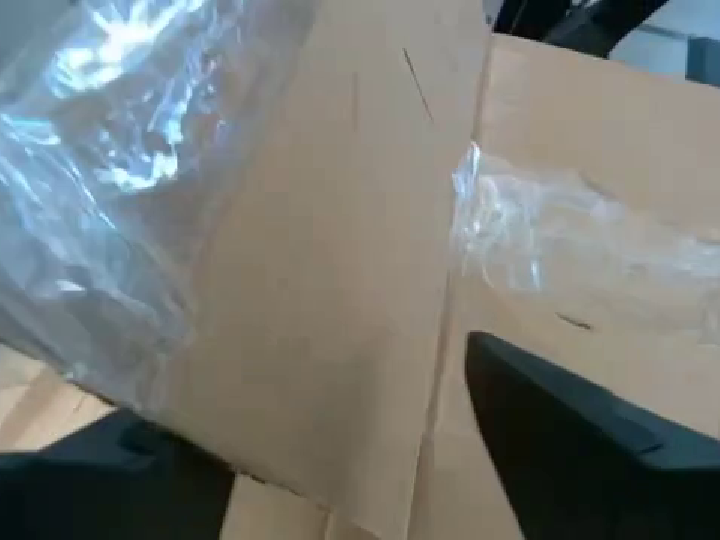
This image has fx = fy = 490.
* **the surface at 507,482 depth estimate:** 0.090 meters
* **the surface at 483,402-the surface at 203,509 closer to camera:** The surface at 203,509
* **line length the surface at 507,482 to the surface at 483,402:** 0.015 meters
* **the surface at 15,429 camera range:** 0.357 meters
